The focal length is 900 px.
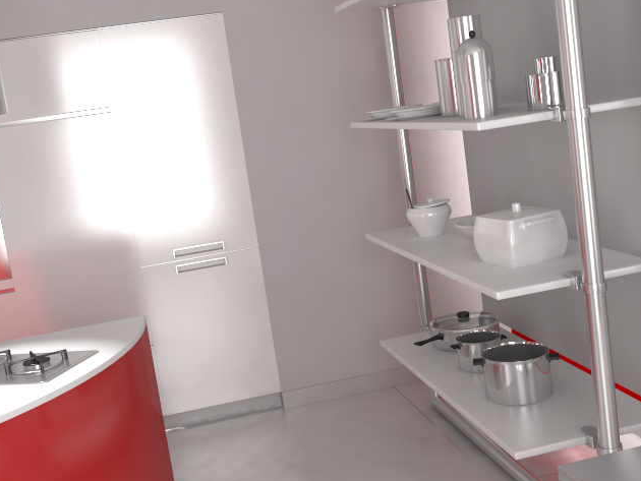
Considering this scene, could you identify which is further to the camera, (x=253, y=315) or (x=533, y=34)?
(x=253, y=315)

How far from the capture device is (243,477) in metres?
3.91

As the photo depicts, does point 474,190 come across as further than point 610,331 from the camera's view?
Yes

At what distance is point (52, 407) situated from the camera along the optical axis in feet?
8.15

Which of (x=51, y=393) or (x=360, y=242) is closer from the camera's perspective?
(x=51, y=393)

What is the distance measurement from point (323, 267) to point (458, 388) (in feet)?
4.60

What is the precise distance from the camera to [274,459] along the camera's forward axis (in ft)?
13.3

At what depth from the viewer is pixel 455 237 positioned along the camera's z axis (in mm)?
3703

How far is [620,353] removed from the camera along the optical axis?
127 inches

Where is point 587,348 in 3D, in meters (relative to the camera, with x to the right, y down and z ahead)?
(1.02, 0.41, 3.45)

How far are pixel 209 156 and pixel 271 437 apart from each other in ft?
4.61

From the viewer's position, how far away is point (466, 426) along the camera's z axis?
397 cm

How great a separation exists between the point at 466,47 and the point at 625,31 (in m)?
0.50

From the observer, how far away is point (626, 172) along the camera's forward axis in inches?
117

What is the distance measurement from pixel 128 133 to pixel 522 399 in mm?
2293

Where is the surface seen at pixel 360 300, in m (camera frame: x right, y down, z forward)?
(0.21, 0.31, 4.72)

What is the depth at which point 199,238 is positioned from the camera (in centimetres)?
449

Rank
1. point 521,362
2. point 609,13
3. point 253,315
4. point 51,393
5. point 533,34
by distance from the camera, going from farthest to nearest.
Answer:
point 253,315
point 533,34
point 521,362
point 609,13
point 51,393

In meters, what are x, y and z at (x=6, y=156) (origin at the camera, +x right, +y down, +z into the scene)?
(-1.48, -0.40, 4.24)

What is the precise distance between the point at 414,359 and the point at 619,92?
146 cm

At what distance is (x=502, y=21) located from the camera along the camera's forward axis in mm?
3682

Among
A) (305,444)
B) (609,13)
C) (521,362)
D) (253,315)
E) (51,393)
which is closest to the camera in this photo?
(51,393)

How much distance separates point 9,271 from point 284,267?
1.34m
